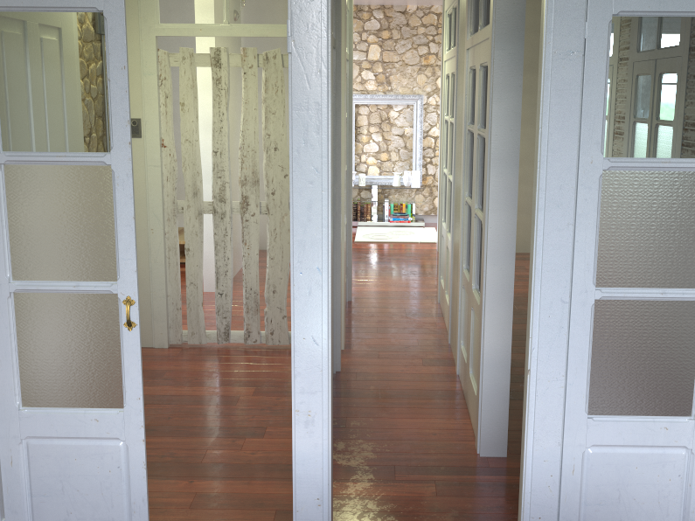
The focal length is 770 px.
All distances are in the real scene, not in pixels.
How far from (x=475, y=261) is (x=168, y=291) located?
2374 millimetres

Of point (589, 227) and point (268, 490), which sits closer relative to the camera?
point (589, 227)

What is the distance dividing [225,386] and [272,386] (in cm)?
29

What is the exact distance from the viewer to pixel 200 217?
18.0 ft

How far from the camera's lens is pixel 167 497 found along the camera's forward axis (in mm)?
3582

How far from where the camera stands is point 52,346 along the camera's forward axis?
2.68m

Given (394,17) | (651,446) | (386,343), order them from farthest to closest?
1. (394,17)
2. (386,343)
3. (651,446)

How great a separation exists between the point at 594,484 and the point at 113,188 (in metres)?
1.93

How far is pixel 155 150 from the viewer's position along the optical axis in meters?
5.33

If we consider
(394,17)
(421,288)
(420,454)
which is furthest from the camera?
(394,17)

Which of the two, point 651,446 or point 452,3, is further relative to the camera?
point 452,3

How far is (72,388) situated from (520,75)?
2.33 metres

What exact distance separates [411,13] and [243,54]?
578cm

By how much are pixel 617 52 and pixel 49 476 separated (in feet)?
7.87

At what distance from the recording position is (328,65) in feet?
8.01

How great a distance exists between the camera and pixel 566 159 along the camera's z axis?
2442 millimetres

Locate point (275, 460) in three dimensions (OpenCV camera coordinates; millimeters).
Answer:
(-358, 1000, 3933)

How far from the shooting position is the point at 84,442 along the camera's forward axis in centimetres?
275

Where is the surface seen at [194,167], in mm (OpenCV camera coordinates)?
(-1062, -648, 5397)

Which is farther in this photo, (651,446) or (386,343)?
(386,343)

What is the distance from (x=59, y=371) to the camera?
2.70m

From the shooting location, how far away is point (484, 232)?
3754 mm

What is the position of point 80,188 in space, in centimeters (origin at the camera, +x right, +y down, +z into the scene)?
(-87, -24, 256)
